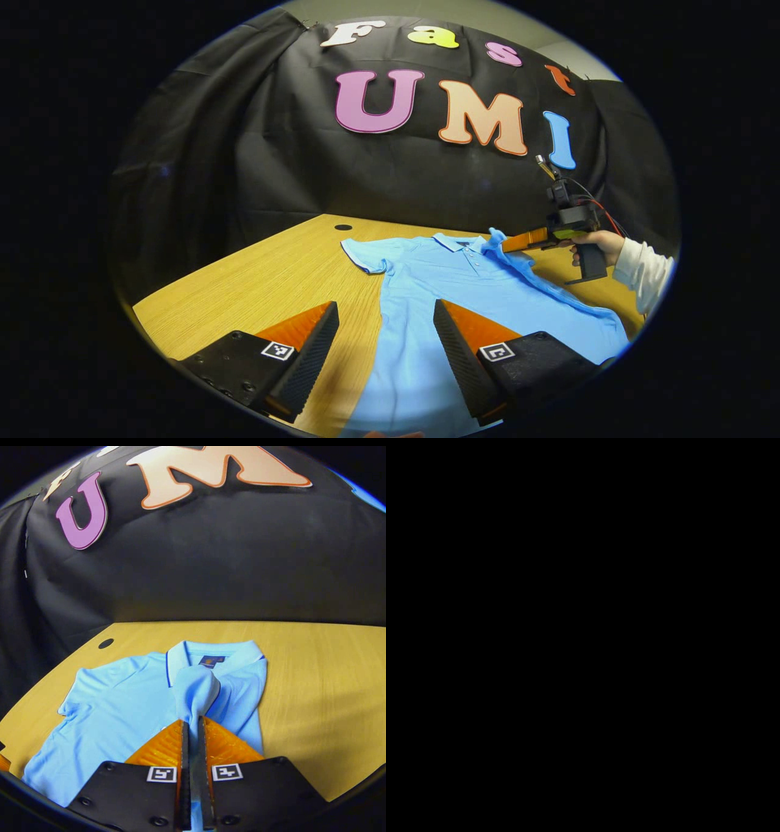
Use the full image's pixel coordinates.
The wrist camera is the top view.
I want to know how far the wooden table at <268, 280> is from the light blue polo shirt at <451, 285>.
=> Roughly 299 mm
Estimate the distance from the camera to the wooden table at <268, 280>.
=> Roughly 251 mm
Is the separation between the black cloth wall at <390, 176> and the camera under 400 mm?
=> No
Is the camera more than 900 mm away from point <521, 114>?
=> No
